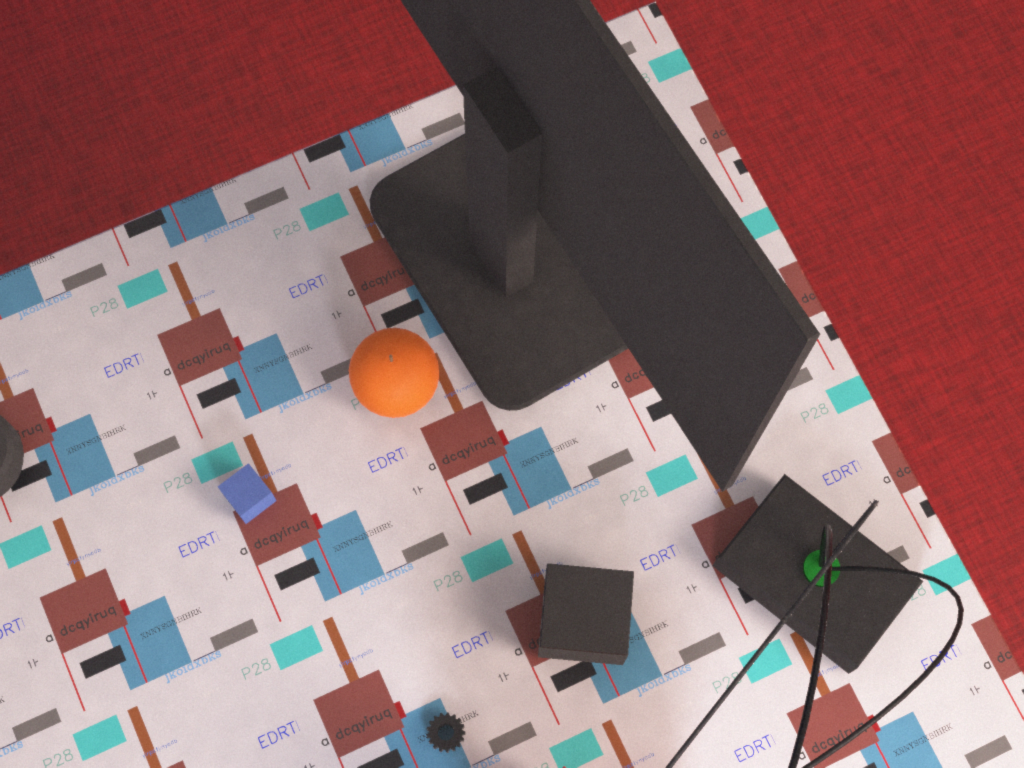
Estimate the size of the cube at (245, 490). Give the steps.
Physical span ≈ 3.3 cm
Edge pixels: (233, 475), (261, 511)
Span in the image = √((261 - 233)² + (511 - 475)²) = 46 px
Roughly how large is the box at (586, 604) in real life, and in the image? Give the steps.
Physical span ≈ 6.8 cm
Edge pixels: (582, 661), (590, 567)
Span in the image = √((590 - 582)² + (661 - 567)²) = 94 px
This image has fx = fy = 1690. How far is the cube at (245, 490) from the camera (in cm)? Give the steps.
Distance = focal length × physical span / span in the image = 1690 × 3.3 / 46 = 121.2 cm
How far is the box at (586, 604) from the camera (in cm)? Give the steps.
Distance = focal length × physical span / span in the image = 1690 × 6.8 / 94 = 122.3 cm
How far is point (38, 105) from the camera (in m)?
2.135
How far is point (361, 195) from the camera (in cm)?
134.9
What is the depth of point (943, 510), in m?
1.994
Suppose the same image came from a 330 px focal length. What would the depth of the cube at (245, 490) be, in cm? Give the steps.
Distance = focal length × physical span / span in the image = 330 × 3.3 / 46 = 23.7 cm
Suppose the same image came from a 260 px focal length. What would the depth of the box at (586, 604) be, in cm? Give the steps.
Distance = focal length × physical span / span in the image = 260 × 6.8 / 94 = 18.8 cm
